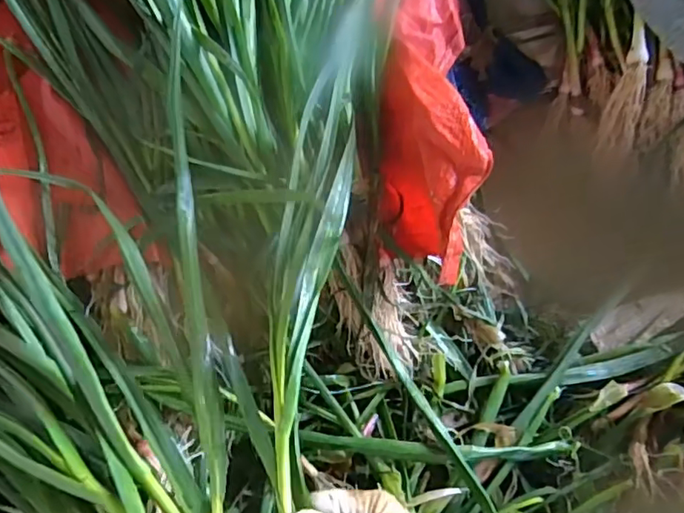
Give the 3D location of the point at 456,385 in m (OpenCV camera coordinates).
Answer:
(0.102, 0.117, 0.512)

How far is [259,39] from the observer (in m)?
0.51

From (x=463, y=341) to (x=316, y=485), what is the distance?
0.611 feet

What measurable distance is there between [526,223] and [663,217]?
15.2 centimetres

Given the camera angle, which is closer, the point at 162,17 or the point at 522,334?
the point at 162,17

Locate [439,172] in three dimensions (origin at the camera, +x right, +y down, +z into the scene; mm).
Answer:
(75, -65, 449)

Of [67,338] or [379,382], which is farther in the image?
[379,382]

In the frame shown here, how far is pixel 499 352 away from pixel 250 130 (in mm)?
297

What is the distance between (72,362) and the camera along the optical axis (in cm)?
42.9

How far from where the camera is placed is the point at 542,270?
692 mm

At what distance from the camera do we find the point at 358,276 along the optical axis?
48.6 cm

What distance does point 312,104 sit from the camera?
0.49 m

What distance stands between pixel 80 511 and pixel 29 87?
1.186 feet

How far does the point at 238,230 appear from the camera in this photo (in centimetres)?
51.2

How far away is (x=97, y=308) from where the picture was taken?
0.49 meters

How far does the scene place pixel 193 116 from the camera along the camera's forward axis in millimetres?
485

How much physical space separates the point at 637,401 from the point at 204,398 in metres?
0.38

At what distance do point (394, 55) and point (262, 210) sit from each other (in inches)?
7.00

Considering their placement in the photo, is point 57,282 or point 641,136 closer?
point 57,282

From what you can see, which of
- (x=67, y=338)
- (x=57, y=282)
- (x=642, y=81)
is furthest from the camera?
(x=642, y=81)

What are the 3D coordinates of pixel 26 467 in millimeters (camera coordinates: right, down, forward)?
(-237, 158, 422)

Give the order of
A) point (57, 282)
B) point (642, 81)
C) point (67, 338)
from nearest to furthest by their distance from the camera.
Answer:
point (67, 338), point (57, 282), point (642, 81)

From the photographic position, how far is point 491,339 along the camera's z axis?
0.53m
